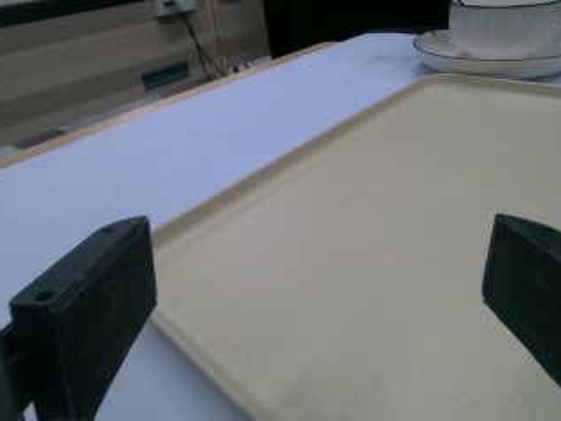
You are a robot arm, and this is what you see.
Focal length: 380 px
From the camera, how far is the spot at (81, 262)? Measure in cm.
~7.2cm
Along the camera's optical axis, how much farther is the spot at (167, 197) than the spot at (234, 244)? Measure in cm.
~5.5cm
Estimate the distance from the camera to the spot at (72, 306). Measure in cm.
~6.2cm
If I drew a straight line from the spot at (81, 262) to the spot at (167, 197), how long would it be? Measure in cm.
~21.1cm
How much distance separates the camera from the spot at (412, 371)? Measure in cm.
~14.9cm
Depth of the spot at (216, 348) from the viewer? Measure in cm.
~16.6cm
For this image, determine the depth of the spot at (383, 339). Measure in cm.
~16.1cm
